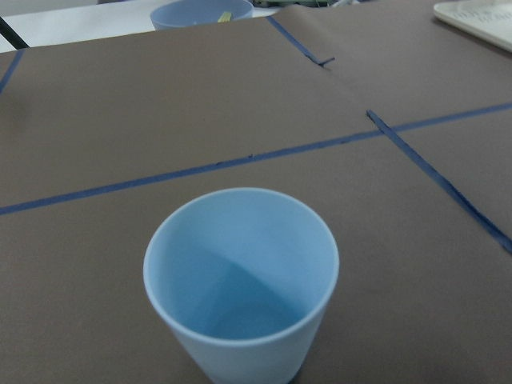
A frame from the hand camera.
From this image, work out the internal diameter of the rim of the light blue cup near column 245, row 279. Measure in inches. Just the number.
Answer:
3.0
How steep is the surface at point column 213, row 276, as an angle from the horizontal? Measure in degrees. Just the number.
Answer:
73
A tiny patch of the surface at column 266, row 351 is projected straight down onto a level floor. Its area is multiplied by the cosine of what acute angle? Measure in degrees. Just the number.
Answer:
87
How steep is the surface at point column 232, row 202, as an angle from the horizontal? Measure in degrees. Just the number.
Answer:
77
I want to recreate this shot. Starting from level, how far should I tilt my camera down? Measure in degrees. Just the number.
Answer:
42
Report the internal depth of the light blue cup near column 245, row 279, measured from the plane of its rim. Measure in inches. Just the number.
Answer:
3.0
